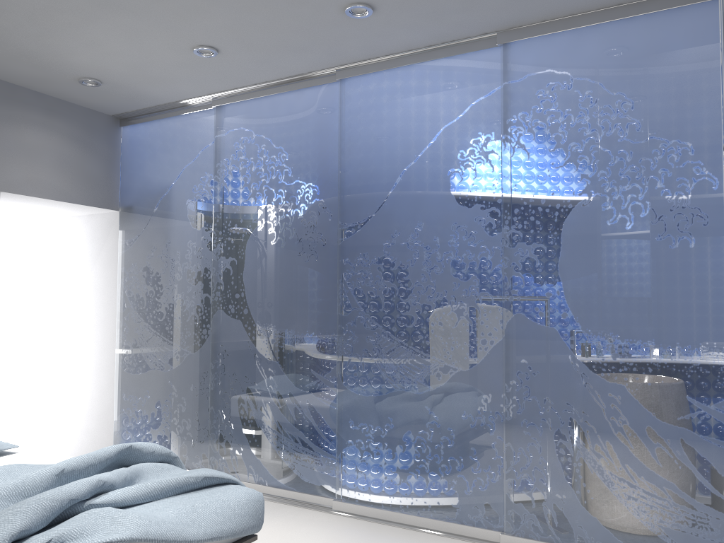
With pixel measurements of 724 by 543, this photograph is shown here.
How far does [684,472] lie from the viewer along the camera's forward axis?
9.40 ft

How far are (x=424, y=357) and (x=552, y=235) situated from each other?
98 centimetres

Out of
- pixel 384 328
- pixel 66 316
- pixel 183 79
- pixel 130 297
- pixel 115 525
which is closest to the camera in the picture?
pixel 115 525

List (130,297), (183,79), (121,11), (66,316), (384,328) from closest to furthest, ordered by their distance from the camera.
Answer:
(121,11), (384,328), (183,79), (130,297), (66,316)

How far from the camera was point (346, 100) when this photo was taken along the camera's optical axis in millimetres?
3917

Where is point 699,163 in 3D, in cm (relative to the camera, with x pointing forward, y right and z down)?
(290, 156, -50)

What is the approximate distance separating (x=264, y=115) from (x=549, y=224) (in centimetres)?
210

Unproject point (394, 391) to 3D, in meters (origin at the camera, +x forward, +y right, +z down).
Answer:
(3.65, 0.19, 0.70)

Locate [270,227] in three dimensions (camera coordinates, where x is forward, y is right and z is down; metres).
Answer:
(4.20, -0.61, -0.30)

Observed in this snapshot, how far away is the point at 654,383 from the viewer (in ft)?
9.66

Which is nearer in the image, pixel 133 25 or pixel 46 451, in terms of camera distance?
pixel 133 25

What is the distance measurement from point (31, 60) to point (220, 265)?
172 cm

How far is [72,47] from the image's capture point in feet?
12.0

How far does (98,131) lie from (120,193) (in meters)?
0.50

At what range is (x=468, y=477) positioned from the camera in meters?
3.40

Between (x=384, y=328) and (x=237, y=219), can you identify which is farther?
(x=237, y=219)

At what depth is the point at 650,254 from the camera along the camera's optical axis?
298cm

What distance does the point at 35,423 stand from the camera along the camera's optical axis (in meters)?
5.44

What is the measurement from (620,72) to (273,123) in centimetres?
219

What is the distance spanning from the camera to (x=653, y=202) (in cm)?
299

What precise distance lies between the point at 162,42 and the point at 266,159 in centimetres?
99

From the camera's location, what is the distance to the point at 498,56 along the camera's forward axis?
343cm

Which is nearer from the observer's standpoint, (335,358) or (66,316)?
(335,358)
